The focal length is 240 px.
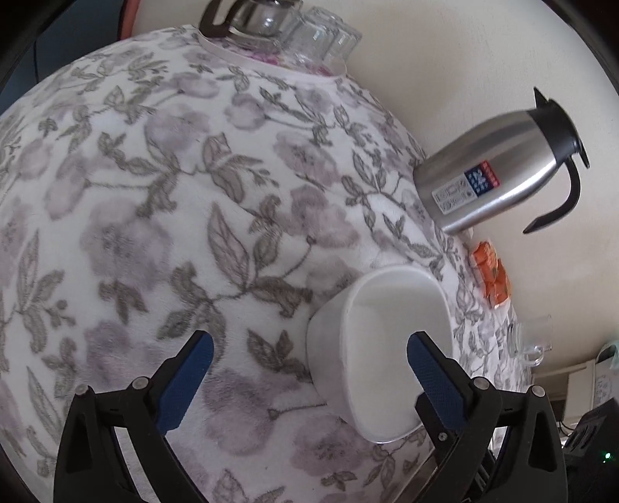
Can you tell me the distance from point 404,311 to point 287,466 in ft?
0.501

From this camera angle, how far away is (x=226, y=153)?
0.173 meters

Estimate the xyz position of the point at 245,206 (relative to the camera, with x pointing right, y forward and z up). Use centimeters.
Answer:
(-4.6, 16.8, 4.4)

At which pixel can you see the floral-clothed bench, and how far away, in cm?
(154, 193), 13.8 cm

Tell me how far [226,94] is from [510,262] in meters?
0.622

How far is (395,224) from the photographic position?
0.249 meters

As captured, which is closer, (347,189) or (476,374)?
(347,189)

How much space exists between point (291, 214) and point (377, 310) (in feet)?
0.359

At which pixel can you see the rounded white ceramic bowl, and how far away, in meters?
(381,348), 0.192 meters

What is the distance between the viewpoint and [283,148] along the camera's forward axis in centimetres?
20.6

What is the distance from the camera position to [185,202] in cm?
14.8

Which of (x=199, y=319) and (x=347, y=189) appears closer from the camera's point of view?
(x=199, y=319)

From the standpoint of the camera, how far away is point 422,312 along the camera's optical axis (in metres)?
0.167

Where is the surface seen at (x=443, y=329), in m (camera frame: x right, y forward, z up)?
(0.103, 0.157, -0.049)

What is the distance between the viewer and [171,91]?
16.4 centimetres

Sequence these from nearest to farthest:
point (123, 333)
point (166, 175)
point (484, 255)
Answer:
point (123, 333), point (166, 175), point (484, 255)

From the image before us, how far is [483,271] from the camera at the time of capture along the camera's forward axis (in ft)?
0.992

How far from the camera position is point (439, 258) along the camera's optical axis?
0.271 metres

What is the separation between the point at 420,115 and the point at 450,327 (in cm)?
40.0
